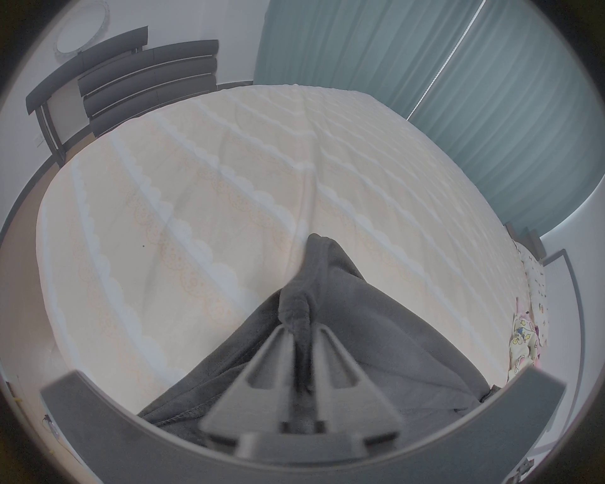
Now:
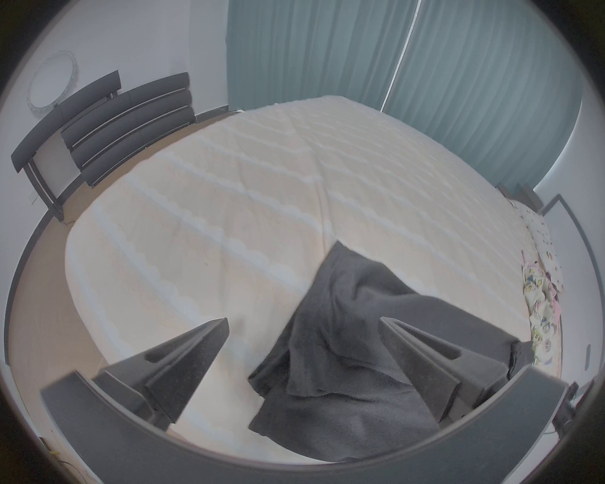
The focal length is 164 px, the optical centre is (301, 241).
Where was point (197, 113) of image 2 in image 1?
[219, 83]
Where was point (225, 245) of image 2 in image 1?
[169, 227]
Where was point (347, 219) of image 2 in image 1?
[332, 224]
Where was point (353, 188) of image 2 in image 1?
[352, 188]
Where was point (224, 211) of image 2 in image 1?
[185, 185]
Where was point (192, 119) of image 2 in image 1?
[212, 87]
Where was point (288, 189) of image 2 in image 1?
[269, 172]
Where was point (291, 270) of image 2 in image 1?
[236, 276]
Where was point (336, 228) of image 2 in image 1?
[314, 232]
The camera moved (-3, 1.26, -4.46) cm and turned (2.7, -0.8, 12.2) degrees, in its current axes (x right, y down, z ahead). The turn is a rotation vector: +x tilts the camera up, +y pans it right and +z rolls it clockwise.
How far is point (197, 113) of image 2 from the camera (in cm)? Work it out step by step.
Same point in image 1: (219, 83)
Lens distortion: too large to triangulate
Depth by eye: about 125.0 cm
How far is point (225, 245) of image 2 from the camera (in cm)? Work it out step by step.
Same point in image 1: (169, 227)
Lens distortion: too large to triangulate
Depth by eye: about 16.2 cm
